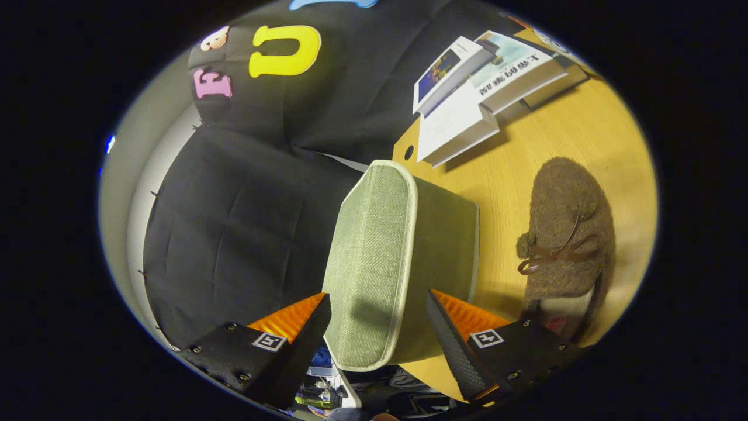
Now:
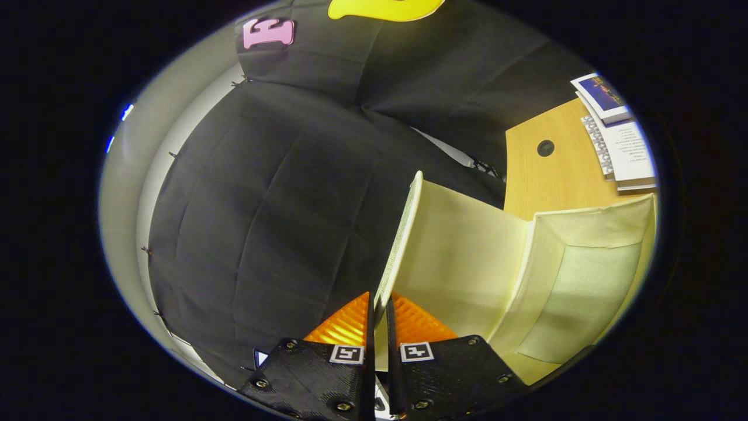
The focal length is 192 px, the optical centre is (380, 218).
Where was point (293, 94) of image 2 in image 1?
[240, 140]
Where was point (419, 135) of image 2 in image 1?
[336, 161]
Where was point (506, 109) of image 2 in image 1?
[388, 128]
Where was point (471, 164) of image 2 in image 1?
hidden
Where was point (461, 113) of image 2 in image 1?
[359, 138]
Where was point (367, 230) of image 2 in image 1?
[301, 240]
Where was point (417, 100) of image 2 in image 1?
[326, 134]
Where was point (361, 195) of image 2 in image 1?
[294, 215]
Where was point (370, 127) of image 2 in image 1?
[297, 161]
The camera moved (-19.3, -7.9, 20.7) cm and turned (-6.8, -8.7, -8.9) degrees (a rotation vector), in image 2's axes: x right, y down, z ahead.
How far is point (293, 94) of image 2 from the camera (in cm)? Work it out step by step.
Same point in image 1: (240, 140)
Lens distortion: too large to triangulate
Depth ~ 63.5 cm
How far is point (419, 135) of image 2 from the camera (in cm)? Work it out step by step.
Same point in image 1: (336, 161)
Lens distortion: too large to triangulate
Depth ~ 74.7 cm
